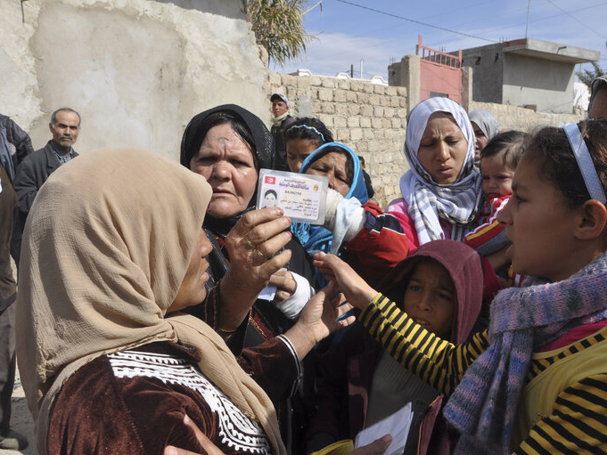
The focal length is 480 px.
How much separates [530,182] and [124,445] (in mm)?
1264

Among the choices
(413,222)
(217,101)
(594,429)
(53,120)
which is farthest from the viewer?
(217,101)

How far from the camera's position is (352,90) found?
10280 millimetres

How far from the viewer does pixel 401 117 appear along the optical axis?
11467 mm

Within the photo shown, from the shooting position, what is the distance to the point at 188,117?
7926 mm

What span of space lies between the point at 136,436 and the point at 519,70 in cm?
2985

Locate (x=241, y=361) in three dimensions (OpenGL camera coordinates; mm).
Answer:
(-235, -514, -1829)

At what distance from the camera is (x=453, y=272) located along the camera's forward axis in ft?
6.31

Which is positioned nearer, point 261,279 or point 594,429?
point 594,429

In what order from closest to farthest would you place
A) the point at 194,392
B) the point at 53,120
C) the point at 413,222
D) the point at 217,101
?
the point at 194,392 → the point at 413,222 → the point at 53,120 → the point at 217,101

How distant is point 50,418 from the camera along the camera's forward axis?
117 cm

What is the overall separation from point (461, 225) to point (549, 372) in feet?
4.97

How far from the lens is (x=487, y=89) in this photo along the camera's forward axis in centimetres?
2704

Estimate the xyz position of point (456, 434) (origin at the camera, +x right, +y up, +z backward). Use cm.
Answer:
(53, -72, -165)

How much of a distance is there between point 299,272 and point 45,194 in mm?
1244

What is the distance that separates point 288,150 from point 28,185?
308cm

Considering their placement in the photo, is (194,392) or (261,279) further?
(261,279)

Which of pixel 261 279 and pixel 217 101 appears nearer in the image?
pixel 261 279

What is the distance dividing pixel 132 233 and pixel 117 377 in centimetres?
37

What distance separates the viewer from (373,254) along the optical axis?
2209 millimetres

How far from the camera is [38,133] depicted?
6522mm

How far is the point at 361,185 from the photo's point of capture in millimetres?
3064

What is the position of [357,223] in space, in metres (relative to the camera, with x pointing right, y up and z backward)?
(0.24, 0.02, -2.13)
